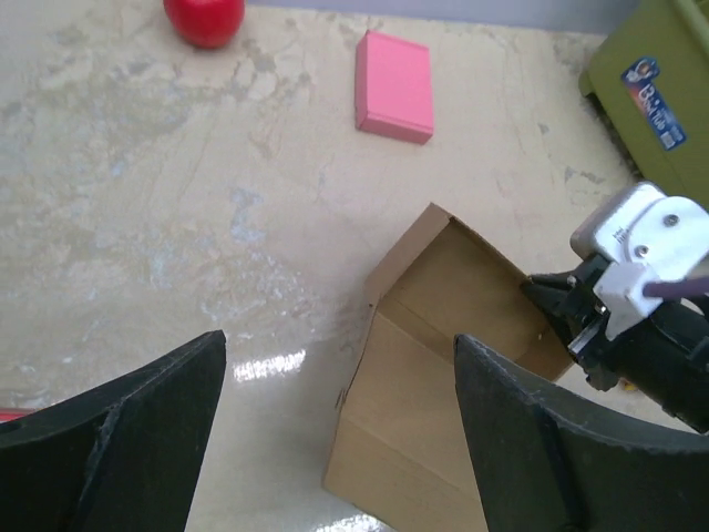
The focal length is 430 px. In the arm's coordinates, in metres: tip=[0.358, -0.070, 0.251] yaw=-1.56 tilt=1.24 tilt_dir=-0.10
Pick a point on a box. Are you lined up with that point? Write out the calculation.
Box: pixel (392, 77)
Spot straight below the gripper: (266, 400)
Error right in the picture ≈ 0.111 m
Error up in the picture ≈ 0.352 m
Picture right, in the arm's axes = (cos(yaw), sin(yaw)) = (cos(-1.56), sin(-1.56)) = (0.011, -1.000)
Picture up, in the arm's axes = (-sin(yaw), cos(yaw)) = (1.000, 0.011)
Move = error right × picture right + error up × picture up = 0.111 × (0.011, -1.000) + 0.352 × (1.000, 0.011) = (0.353, -0.107) m
Goal = tip + move = (0.358, -0.070) + (0.353, -0.107) = (0.711, -0.177) m
Distance to move = √(0.353² + (-0.107)²) = 0.369 m
Lined up (within 0.02 m)? 0.369 ≥ 0.02, so no
